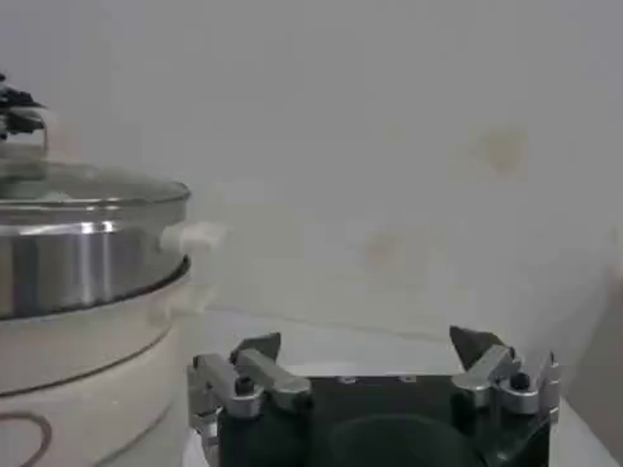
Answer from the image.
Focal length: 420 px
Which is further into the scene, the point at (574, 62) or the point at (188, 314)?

The point at (574, 62).

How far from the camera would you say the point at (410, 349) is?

Approximately 62.4 centimeters.

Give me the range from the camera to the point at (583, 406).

Approximately 65.8 centimeters.

